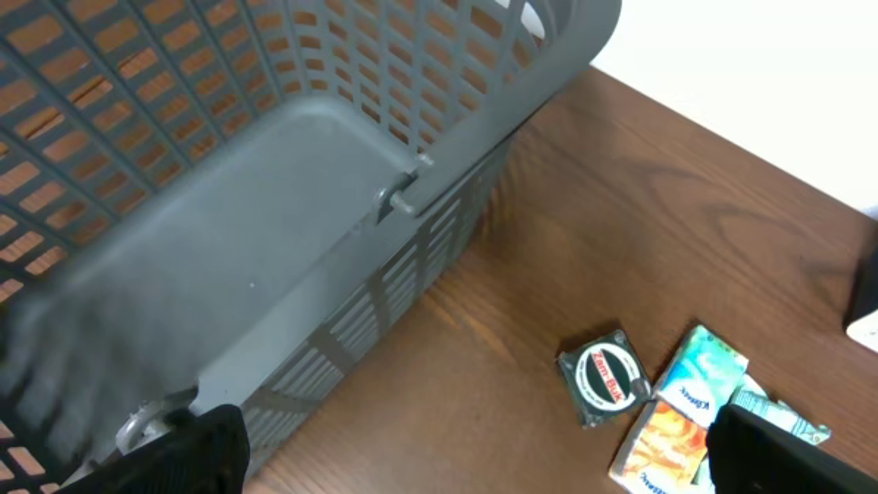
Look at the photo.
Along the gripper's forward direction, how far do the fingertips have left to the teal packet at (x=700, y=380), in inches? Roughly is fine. Approximately 10 in.
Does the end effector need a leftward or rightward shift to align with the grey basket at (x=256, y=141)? I'm going with left.
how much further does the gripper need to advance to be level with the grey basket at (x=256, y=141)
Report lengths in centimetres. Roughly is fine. Roughly 38 cm ahead of the tips.
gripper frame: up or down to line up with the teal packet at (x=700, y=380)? Go down.
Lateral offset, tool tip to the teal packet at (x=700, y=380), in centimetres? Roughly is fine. Estimate: 19 cm to the right.
